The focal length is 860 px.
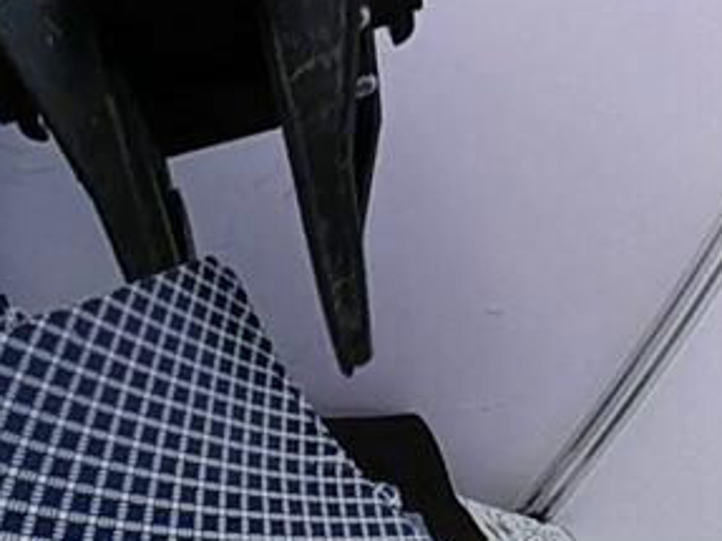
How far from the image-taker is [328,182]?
0.458 feet

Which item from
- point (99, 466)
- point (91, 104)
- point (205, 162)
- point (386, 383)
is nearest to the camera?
point (99, 466)

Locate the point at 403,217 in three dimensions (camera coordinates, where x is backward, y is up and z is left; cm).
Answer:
(-79.9, 4.9, -4.0)

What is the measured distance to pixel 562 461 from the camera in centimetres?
95.6

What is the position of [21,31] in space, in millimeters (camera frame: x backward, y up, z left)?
(-139, 42, 60)

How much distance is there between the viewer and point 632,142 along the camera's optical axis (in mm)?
811

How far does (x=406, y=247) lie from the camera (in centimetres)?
81.2

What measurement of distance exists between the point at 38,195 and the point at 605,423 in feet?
2.102

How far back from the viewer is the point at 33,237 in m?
0.739

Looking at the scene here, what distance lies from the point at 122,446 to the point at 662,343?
867 millimetres

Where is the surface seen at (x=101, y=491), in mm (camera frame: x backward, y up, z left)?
(-96, -27, 30)

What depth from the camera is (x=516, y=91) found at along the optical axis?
0.767 m

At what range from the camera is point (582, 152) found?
0.805 metres

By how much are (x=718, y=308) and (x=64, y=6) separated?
85.0cm

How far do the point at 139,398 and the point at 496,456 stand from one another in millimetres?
874

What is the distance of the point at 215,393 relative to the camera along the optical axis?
0.120m

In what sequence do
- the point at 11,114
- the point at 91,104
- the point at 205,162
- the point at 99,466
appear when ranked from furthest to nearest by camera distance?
the point at 205,162 > the point at 11,114 > the point at 91,104 > the point at 99,466

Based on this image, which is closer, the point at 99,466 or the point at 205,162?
the point at 99,466

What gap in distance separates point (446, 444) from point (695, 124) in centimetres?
42.1

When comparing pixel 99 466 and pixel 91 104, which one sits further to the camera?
pixel 91 104

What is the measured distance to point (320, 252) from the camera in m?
0.140

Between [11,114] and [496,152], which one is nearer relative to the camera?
[11,114]

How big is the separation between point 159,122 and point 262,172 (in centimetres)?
57.0
